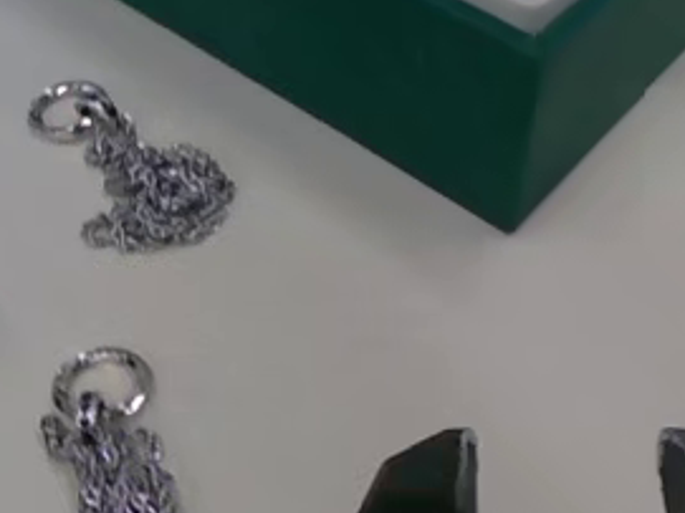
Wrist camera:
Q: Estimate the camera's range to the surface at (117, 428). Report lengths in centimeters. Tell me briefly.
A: I'd say 22.1 cm.
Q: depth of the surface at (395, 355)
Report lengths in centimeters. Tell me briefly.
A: It's roughly 22.8 cm from the lens.
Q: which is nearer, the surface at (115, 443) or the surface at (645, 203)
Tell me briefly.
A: It's the surface at (115, 443).
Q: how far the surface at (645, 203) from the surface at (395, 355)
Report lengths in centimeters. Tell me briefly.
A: Close to 7.8 cm.
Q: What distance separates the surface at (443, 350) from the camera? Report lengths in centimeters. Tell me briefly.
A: Estimated at 22.8 cm.
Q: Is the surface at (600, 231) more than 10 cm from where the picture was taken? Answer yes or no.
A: yes
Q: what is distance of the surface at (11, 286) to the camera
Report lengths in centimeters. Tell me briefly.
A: Roughly 24.8 cm from the viewpoint.
